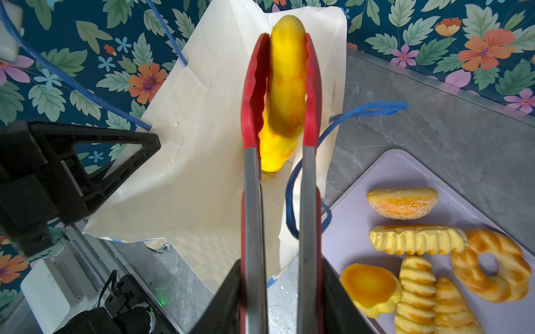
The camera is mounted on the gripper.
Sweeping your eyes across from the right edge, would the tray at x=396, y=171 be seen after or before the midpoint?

before

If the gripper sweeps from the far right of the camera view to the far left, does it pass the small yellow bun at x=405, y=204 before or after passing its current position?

before

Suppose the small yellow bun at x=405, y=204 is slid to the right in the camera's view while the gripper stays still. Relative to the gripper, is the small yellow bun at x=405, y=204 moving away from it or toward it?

away from it

